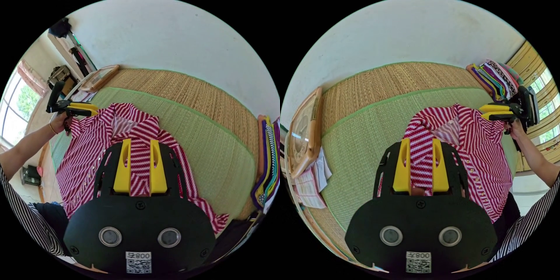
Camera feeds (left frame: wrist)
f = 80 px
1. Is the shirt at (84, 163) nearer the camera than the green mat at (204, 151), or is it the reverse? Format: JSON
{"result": "green mat"}
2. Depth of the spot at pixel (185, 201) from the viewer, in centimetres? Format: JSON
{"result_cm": 4.5}
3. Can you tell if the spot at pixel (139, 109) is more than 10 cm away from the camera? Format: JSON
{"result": true}
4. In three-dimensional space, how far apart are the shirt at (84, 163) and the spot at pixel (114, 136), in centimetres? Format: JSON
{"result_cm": 14.7}
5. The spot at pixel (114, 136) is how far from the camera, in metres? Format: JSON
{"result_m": 0.240}
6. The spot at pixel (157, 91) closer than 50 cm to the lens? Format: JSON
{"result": true}
